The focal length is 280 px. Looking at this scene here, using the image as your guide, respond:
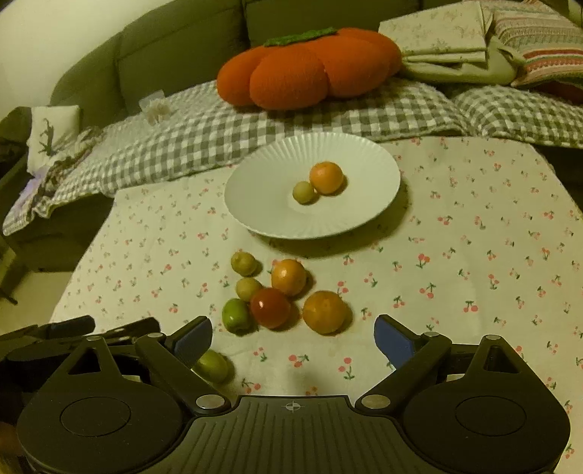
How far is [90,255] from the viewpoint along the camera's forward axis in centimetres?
40.3

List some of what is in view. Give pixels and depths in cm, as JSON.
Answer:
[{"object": "orange pumpkin cushion", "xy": [309, 69], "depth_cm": 37.1}, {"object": "small yellowish fruit", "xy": [304, 192], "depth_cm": 33.3}, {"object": "white ribbed plate", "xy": [256, 202], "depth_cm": 33.3}, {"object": "yellow-green fruit", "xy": [212, 366], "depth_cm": 20.8}]

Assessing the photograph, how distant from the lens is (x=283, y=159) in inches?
15.09

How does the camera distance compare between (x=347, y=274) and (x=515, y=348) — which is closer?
(x=515, y=348)

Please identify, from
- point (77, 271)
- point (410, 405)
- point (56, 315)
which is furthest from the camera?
point (77, 271)

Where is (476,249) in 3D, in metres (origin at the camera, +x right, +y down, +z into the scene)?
(0.186, 0.011, 0.241)

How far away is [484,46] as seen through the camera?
0.356 metres

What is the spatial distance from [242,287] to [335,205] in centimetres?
14.7

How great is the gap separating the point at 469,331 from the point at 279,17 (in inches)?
37.32

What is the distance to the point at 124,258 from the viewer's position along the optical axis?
370mm

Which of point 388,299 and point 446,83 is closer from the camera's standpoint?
point 388,299

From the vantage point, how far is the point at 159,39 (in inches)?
30.34

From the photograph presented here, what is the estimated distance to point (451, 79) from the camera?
448mm

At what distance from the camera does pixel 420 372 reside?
0.213ft

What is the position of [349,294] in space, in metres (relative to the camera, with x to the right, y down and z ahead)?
(0.052, 0.051, 0.247)

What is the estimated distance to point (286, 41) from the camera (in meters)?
0.419

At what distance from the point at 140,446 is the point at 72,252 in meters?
1.045

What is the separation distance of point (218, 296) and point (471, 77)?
0.594 meters
